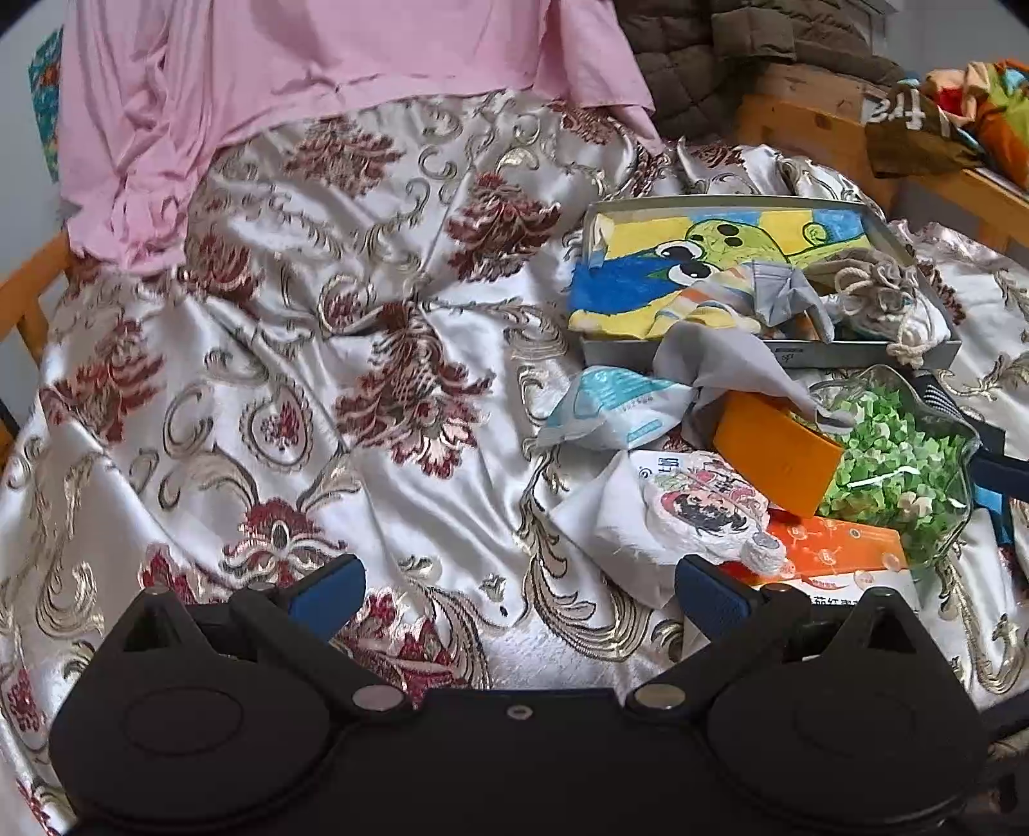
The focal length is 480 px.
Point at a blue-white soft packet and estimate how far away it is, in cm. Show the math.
Location: (618, 406)
Edges: (553, 410), (691, 406)
Size in pixels = √((691 - 553)² + (410 - 406)²) = 138 px
True size ≈ 8.4 cm
Distance from the camera = focal length × true size / size in pixels = 480 × 8.4 / 138 = 29.2 cm
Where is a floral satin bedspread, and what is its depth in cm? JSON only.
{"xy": [309, 359], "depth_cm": 39.7}
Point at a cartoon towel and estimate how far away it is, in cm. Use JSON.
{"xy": [701, 258], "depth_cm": 45.3}
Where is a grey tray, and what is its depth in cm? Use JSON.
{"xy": [858, 354], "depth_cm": 31.2}
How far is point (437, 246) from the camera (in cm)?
46.2
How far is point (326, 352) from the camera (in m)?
0.400
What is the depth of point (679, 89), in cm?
61.3
